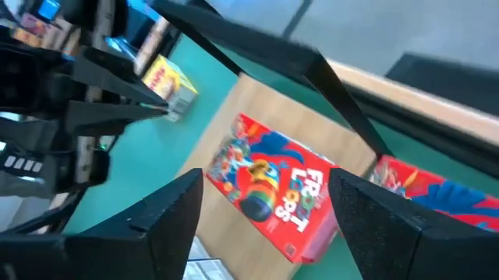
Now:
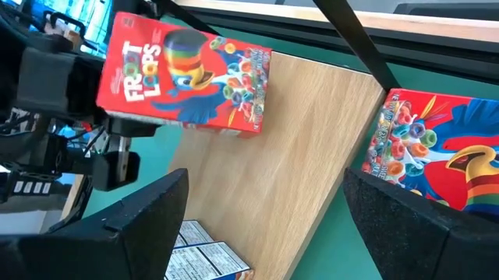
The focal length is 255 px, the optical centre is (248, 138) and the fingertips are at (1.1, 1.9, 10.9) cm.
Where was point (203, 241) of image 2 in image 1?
[201, 257]
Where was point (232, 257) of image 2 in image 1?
[225, 275]
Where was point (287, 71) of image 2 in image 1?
[297, 118]
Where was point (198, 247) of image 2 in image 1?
[197, 263]
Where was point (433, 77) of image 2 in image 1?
[416, 147]
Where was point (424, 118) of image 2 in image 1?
[406, 188]
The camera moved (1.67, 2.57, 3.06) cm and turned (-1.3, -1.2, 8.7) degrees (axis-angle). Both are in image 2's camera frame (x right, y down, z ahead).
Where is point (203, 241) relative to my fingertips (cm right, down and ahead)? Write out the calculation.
Same point in image 1: (201, 257)
Lens distortion: small
Without the rotation = (201, 257) rotated by (1.3, 1.2, -8.7) degrees = (225, 255)
Shift in x = 225 - 203 = 22 px
Pixels from centre = 225 - 248 = -23 px
Depth = (focal length * move right - pixels from centre * move ahead) / shift = (255 * 1.67 - (-23) * 3.06) / 22 = (425.85 - (-70.38)) / 22 = 496.23 / 22 = 22.6 cm
Right of the camera = (x - centre x) * depth / focal length = (203 - 248) * 22.6 / 255 = -4.0 cm
Down from the camera = (y - centre y) * depth / focal length = (241 - 138) * 22.6 / 255 = 9.1 cm
Offset = (right, down, depth) - fingertips = (-4.0, 9.1, 22.6) - (1.1, 1.9, 10.9) = (-5.1, 7.2, 11.7) cm
If I closed now, would that point be between the fingertips? no
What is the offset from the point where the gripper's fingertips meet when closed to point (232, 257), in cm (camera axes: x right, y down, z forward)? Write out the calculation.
Same point in image 1: (225, 275)
Lens distortion: small
Without the rotation = (225, 275) rotated by (1.3, 1.2, -8.7) degrees = (251, 269)
Shift in x = 251 - 232 = 19 px
Pixels from centre = 251 - 248 = 3 px
Depth = (focal length * move right - pixels from centre * move ahead) / shift = (255 * 1.67 - 3 * 3.06) / 19 = (425.85 - 9.18) / 19 = 416.67 / 19 = 21.9 cm
Right of the camera: about -1.3 cm
Down from the camera: about 10.4 cm
Offset = (right, down, depth) - fingertips = (-1.3, 10.4, 21.9) - (1.1, 1.9, 10.9) = (-2.4, 8.5, 11.0) cm
If I closed now, would that point be between the fingertips? no
